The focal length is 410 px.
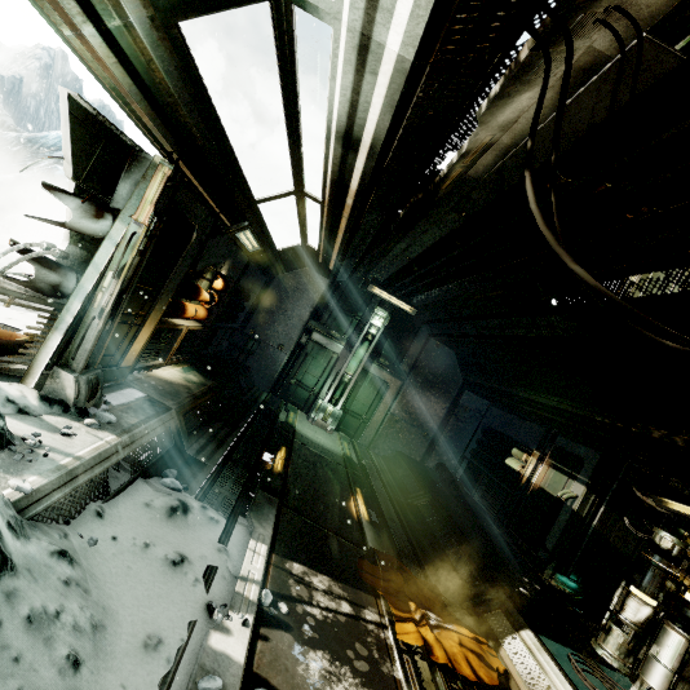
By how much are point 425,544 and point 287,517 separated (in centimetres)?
333

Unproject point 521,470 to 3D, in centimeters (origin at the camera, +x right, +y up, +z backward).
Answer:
(430, -305, -1054)

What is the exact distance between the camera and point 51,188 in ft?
12.3

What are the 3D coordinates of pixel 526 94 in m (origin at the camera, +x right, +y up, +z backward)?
(1.31, 1.82, -2.94)

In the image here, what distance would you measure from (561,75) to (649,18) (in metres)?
0.61

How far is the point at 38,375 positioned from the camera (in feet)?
13.0

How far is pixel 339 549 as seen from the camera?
5729 millimetres

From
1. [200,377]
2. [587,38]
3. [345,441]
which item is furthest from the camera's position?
[345,441]

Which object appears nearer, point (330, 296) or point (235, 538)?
point (235, 538)

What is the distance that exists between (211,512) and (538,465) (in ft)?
26.4

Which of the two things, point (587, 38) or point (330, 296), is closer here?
point (587, 38)

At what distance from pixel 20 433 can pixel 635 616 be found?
6399 mm

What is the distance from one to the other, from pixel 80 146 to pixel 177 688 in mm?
4388

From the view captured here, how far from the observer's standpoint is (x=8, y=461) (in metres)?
2.99

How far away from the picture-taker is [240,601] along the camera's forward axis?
12.1ft

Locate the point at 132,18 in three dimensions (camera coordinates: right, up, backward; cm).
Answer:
(-123, 189, -223)

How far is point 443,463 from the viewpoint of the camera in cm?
1350

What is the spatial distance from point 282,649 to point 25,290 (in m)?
4.01

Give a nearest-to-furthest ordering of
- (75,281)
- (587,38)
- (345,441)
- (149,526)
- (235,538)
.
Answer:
(587,38), (149,526), (75,281), (235,538), (345,441)

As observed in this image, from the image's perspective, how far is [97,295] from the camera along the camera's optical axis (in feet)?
13.1

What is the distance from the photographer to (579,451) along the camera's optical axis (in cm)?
893

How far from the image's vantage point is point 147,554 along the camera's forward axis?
11.5ft

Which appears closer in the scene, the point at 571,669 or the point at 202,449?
the point at 571,669
